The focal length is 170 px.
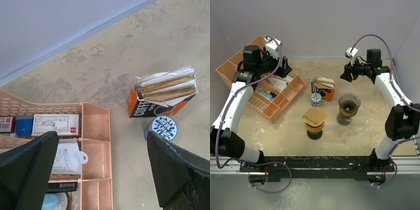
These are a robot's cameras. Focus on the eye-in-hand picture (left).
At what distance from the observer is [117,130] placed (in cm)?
45.6

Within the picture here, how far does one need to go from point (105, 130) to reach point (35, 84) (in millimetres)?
244

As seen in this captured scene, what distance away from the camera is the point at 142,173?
1.369ft

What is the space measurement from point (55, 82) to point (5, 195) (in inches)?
17.76

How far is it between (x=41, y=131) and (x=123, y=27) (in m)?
0.430

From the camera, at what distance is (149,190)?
1.326 ft

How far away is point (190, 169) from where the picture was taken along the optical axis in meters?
0.069

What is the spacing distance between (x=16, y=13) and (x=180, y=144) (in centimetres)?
52.1

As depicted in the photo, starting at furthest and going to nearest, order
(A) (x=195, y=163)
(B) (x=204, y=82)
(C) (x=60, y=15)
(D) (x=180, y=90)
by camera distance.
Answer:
1. (B) (x=204, y=82)
2. (C) (x=60, y=15)
3. (D) (x=180, y=90)
4. (A) (x=195, y=163)

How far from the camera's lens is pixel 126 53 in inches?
21.45

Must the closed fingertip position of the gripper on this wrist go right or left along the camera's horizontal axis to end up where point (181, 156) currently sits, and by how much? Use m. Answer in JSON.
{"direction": "right", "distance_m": 0.043}

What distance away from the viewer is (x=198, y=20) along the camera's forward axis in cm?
60.5

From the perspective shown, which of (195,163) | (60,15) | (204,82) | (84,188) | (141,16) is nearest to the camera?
(195,163)

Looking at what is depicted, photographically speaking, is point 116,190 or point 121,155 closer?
point 116,190

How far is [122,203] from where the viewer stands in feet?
1.289

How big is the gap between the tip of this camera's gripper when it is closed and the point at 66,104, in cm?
25.5

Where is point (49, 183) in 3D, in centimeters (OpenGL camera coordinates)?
(-12.6, -17.7, -38.5)

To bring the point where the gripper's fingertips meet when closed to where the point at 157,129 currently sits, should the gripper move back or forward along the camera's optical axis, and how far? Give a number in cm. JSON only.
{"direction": "forward", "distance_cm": 23.9}

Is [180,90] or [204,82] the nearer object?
[180,90]

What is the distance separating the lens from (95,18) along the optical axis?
0.564 metres

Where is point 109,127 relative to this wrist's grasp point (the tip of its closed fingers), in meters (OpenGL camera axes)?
(0.014, -0.029, -0.270)

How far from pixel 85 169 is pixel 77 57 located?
0.333 metres

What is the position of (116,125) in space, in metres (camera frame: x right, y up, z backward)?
(0.032, -0.056, -0.460)

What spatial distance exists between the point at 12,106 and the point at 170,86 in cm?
35.6

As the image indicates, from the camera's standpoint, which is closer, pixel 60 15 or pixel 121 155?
pixel 121 155

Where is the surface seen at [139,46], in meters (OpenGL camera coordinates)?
(0.115, 0.193, -0.556)

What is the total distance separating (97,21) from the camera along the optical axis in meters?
0.574
